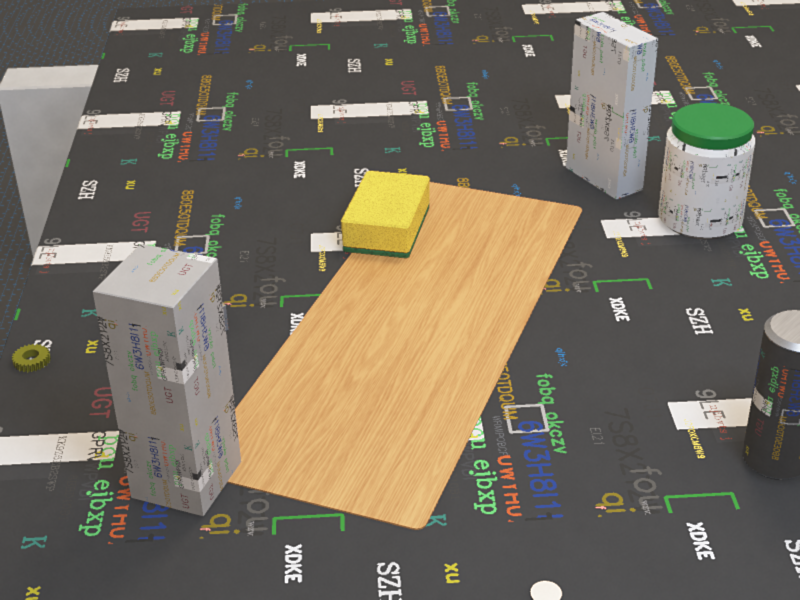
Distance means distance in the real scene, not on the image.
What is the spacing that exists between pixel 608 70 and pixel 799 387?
0.49m

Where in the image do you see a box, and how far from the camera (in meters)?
(610, 103), 1.344 meters

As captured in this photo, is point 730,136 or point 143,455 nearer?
point 143,455

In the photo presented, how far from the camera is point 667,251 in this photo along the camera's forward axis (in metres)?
1.30

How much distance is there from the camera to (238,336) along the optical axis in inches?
46.96

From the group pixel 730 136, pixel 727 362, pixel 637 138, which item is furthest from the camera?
pixel 637 138

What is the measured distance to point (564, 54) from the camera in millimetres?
1712

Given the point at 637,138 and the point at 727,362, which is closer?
the point at 727,362

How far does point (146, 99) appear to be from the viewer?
1.62 m

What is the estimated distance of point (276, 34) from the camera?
178.8cm

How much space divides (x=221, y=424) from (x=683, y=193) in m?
0.56

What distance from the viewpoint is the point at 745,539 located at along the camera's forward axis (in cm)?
96.4

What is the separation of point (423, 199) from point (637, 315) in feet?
0.88

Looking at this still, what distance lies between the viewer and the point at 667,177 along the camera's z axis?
1307 mm

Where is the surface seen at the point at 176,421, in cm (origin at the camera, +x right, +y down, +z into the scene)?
(-16.6, 9.0, 94.3)

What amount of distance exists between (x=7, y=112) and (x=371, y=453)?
1757mm

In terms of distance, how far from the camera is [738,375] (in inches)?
44.48

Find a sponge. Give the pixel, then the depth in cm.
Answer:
[386, 214], 129.4 cm

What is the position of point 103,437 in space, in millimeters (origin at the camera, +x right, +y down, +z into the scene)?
(-251, 116, 1076)
